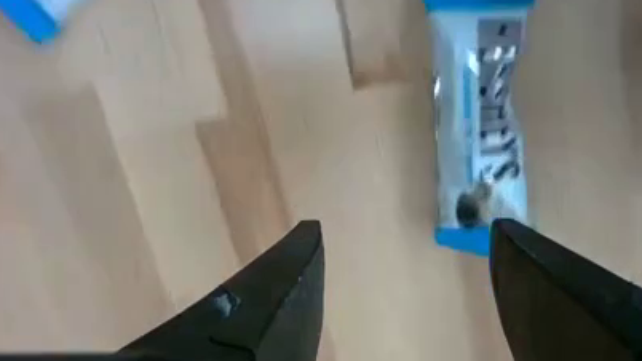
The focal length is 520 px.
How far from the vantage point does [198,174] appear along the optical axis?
0.189 m

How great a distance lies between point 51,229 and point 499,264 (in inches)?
6.64

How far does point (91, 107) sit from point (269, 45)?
0.217 feet

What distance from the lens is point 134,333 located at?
212 millimetres

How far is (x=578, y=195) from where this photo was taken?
0.173 metres

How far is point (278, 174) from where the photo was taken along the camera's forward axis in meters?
0.185

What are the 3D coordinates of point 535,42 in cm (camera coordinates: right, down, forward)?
(6.9, -4.4, 16.0)

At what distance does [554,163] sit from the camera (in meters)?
0.170

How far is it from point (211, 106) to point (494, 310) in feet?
0.412

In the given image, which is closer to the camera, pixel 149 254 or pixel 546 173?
pixel 546 173

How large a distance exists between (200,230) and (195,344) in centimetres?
13.7

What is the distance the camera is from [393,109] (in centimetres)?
17.2

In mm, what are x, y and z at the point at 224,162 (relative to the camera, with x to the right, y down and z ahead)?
(-33, -7, 186)

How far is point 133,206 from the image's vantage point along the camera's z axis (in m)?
0.196

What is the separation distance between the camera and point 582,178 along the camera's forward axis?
17.1cm

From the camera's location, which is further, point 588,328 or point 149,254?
point 149,254

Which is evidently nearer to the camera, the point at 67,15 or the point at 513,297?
the point at 513,297
